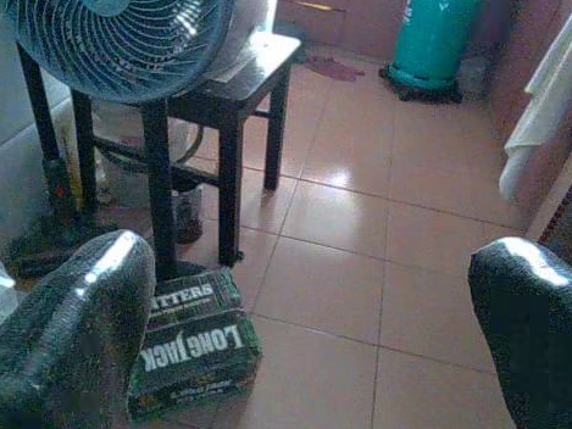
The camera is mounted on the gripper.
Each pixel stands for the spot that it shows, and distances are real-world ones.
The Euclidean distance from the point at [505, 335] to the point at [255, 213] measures 1.164 m.
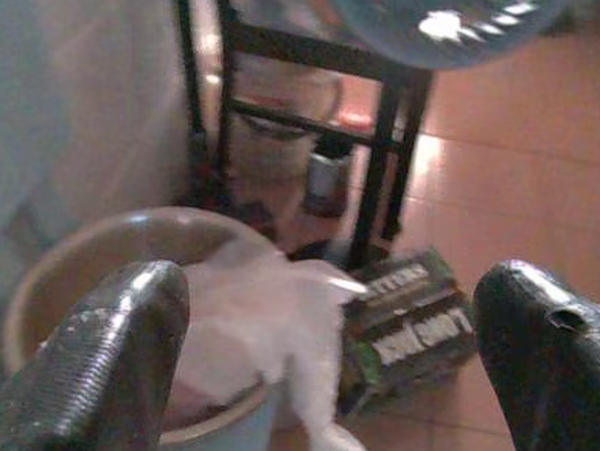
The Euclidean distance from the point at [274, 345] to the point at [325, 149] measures 0.656 m.
